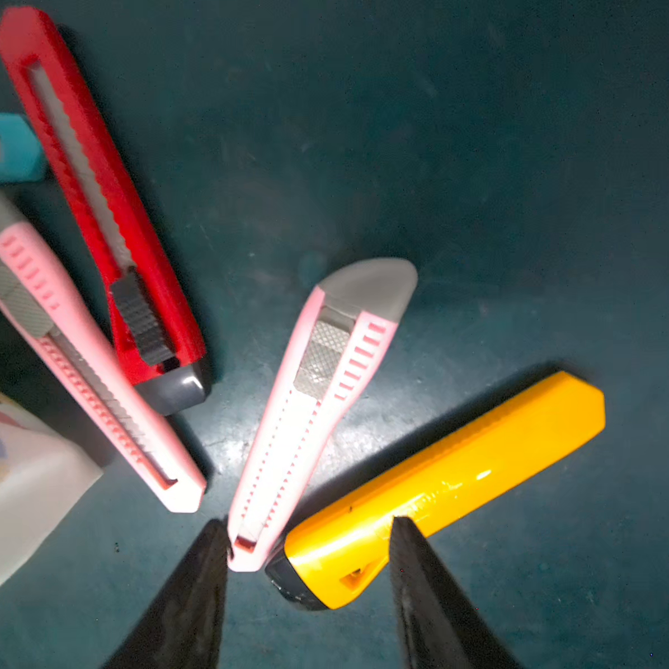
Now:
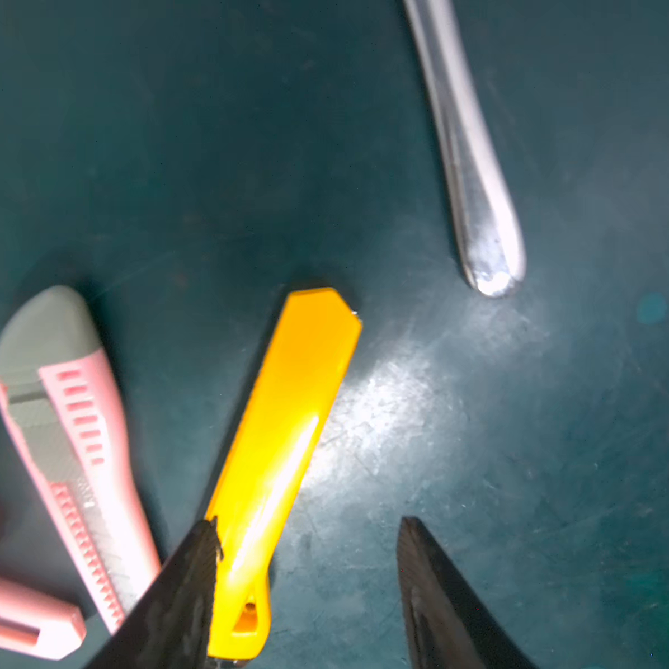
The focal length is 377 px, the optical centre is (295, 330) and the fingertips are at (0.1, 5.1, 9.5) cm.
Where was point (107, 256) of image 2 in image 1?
[444, 258]
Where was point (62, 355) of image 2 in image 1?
[385, 313]
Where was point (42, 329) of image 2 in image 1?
[384, 285]
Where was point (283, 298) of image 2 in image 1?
[552, 370]
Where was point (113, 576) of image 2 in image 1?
[272, 481]
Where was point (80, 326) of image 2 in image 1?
[407, 300]
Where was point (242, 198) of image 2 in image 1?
[575, 285]
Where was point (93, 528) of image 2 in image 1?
[291, 439]
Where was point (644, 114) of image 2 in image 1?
out of view
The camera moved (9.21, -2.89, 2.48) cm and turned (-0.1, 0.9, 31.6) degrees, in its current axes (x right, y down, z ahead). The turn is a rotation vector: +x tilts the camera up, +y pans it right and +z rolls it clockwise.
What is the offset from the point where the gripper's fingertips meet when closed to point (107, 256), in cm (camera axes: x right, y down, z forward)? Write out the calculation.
Same point in image 1: (444, 258)
Lens distortion: small
Without the rotation = (444, 258) rotated by (0.1, -0.9, -31.6) degrees = (378, 192)
Parallax in x = 378 − 107 = 271 px
Pixels from centre = 378 − 295 = 83 px
Depth = (focal length × move right − pixels from centre × move ahead) / parallax = (377 × 9.21 − 83 × 2.48) / 271 = (3472.17 − 205.84) / 271 = 3266.33 / 271 = 12.1 cm
Right of the camera ≈ -6.0 cm
Down from the camera ≈ -2.2 cm
From the fingertips = (right, down, depth) − fingertips = (-6.0, -2.2, 12.1) − (0.1, 5.1, 9.5) = (-6.1, -7.3, 2.6) cm
Would the fingertips close on that exact spot? no
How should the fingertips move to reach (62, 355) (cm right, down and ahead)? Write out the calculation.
Same point in image 1: (385, 313)
Lens distortion: small
Without the rotation = (385, 313) rotated by (0.1, -0.9, -31.6) degrees = (357, 270)
Parallax in x = 357 − 62 = 295 px
Pixels from centre = 357 − 295 = 62 px
Depth = (focal length × move right − pixels from centre × move ahead) / parallax = (377 × 9.21 − 62 × 2.48) / 295 = (3472.17 − 153.76) / 295 = 3318.41 / 295 = 11.2 cm
Right of the camera = (x − centre x) × depth / focal length = (62 − 295) × 11.2 / 377 = -6.9 cm
Down from the camera = (y − centre y) × depth / focal length = (355 − 330) × 11.2 / 377 = 0.7 cm
From the fingertips = (right, down, depth) − fingertips = (-6.9, 0.7, 11.2) − (0.1, 5.1, 9.5) = (-7.0, -4.4, 1.7) cm
Would the fingertips close on that exact spot? no
